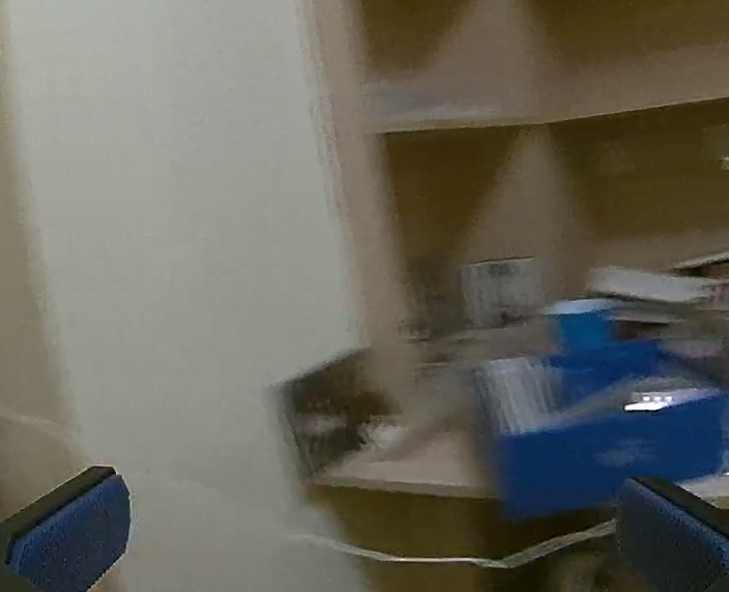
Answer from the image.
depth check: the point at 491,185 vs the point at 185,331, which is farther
The farther one is the point at 491,185.
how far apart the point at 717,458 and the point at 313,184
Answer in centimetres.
Roughly 61.1 centimetres in a straight line.
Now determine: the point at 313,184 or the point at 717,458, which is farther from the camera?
It would be the point at 313,184.
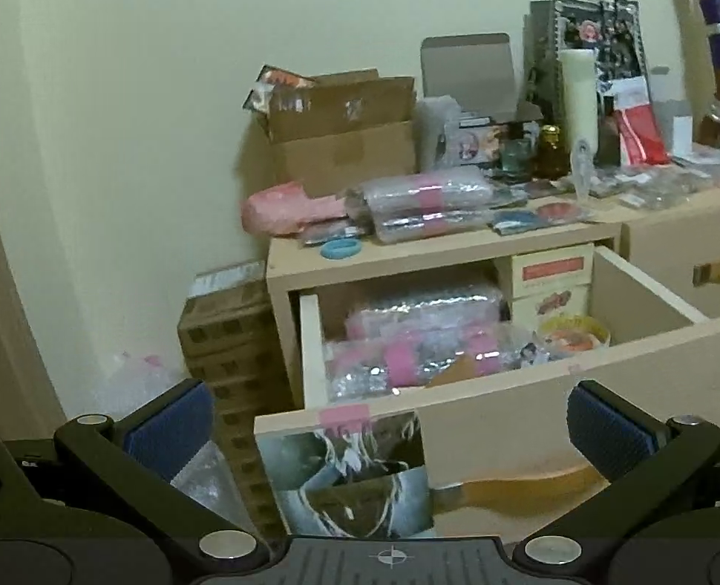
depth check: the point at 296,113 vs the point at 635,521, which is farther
The farther one is the point at 296,113.
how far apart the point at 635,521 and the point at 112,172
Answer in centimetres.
Roughly 99.0 centimetres in a straight line.
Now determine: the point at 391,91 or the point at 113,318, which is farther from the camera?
It would be the point at 113,318.
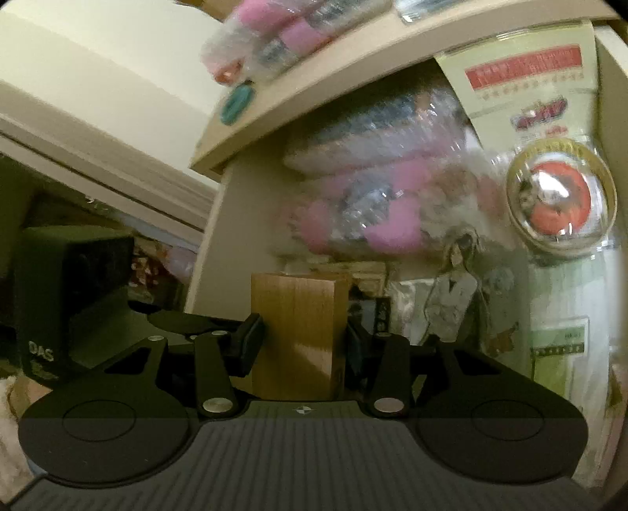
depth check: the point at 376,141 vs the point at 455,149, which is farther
The farther one is the point at 376,141.
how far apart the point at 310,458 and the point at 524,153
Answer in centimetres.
Roughly 18.4 centimetres in a straight line.
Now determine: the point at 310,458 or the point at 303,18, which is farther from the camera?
It would be the point at 303,18.
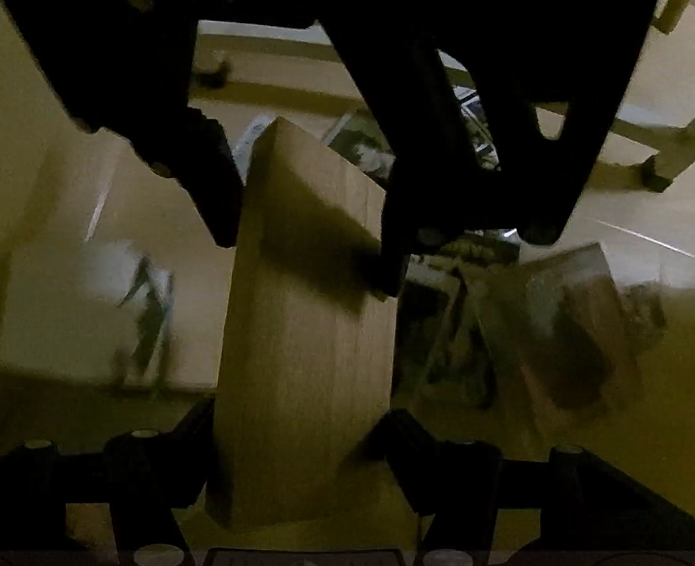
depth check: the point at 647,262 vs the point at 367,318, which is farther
The farther one is the point at 647,262.
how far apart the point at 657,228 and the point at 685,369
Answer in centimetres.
Roughly 12.0 centimetres in a straight line.
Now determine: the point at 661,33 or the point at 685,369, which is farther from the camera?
It would be the point at 661,33.
